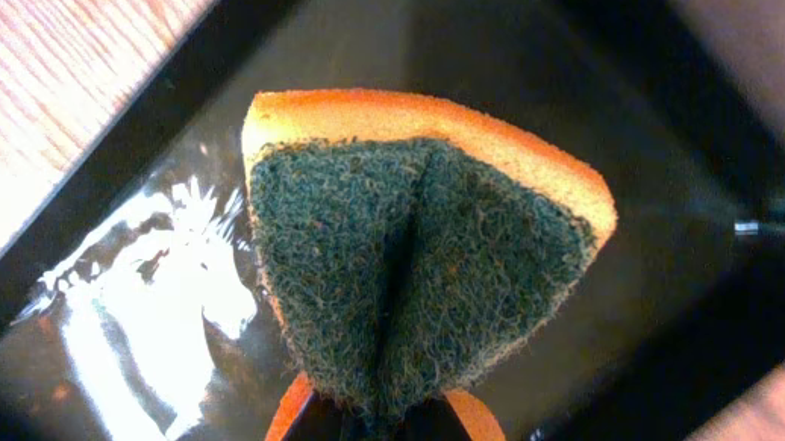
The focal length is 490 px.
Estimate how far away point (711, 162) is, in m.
0.166
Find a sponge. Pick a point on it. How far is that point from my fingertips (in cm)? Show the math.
Where the fingertips would meet: pixel (372, 379), depth: about 9.5 cm
Sponge: pixel (437, 222), depth: about 7.1 cm
Forward = object depth - fingertip depth = 7.1 - 9.5 = -2.4 cm
Right of the fingertips: about 0.9 cm
Down from the fingertips: about -3.1 cm
Straight-line distance = sqrt(forward^2 + right^2 + down^2) = sqrt((-2.4)^2 + 0.9^2 + (-3.1)^2) = 4.0 cm
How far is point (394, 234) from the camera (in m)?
0.071
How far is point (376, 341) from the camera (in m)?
0.074
